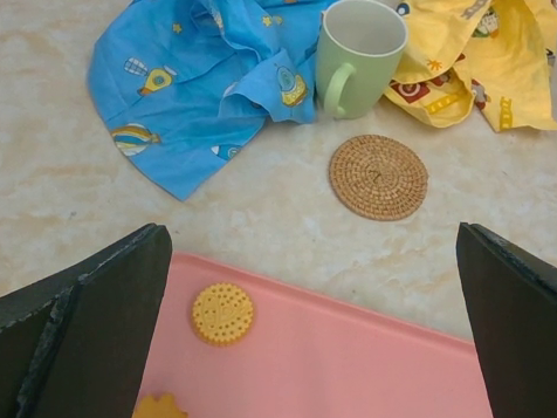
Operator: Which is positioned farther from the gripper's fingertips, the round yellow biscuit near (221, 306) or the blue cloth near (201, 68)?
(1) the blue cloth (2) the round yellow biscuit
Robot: (1) the blue cloth
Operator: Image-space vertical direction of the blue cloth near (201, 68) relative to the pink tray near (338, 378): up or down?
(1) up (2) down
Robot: (1) up
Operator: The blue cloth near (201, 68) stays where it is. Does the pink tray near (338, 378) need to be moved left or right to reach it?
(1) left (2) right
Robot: (1) left
